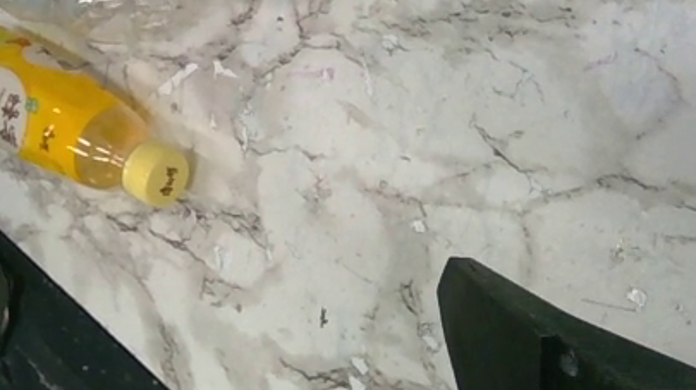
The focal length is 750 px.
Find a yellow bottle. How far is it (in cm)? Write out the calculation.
Position in the image: (16, 91)
Endpoints: (24, 159), (73, 63)
Size in the image = sqrt((73 - 24)^2 + (159 - 63)^2) = 108 px
True size ≈ 5.9 cm
Distance = focal length * true size / size in the image = 750 * 5.9 / 108 = 41.0 cm
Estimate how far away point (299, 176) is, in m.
0.335
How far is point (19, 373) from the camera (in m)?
0.521
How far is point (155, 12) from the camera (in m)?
0.368
